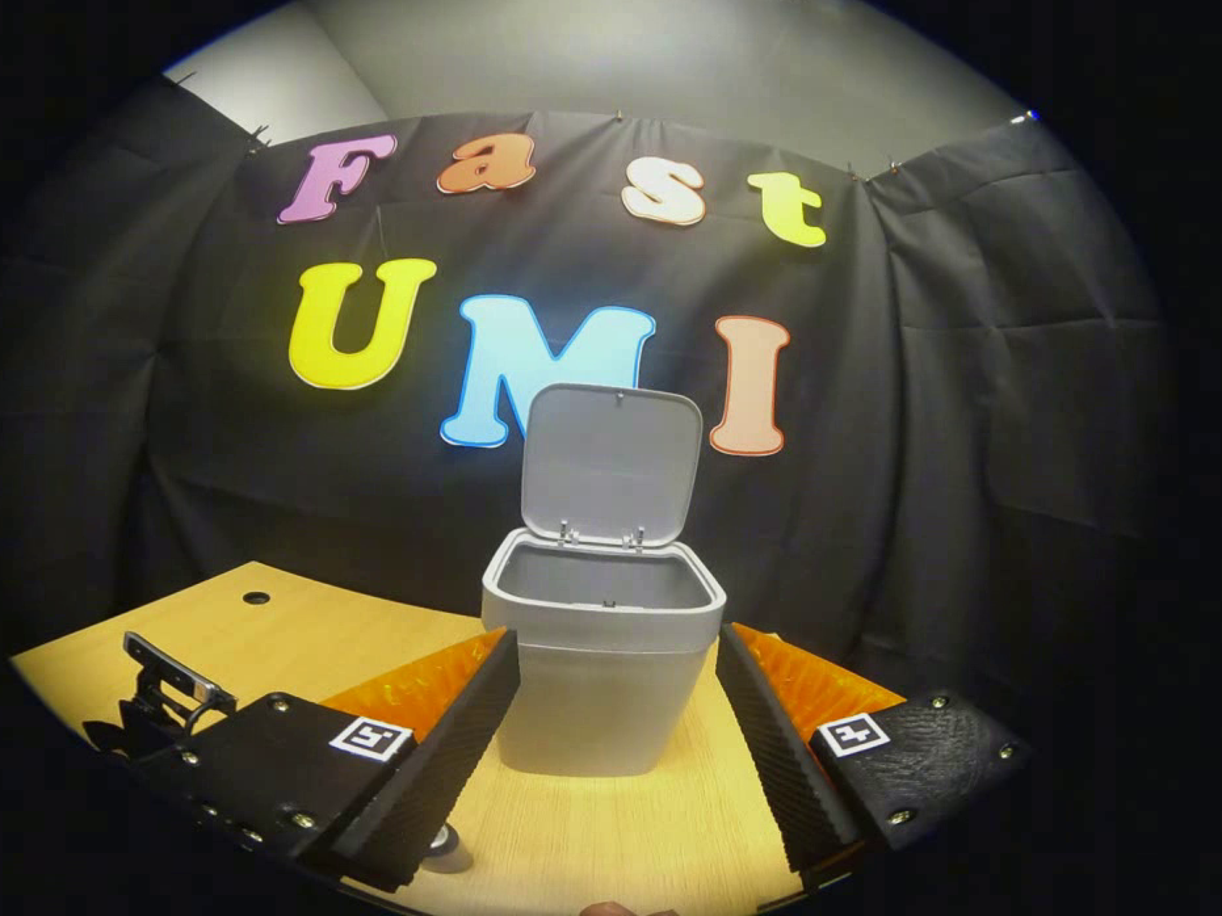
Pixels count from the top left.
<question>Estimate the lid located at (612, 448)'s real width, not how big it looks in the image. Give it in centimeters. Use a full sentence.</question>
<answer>Measured across, the lid located at (612, 448) comes to 20.0 centimeters.</answer>
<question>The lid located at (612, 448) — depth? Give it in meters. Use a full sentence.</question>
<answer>In this image, the depth of the lid located at (612, 448) is roughly 0.468 meters.</answer>
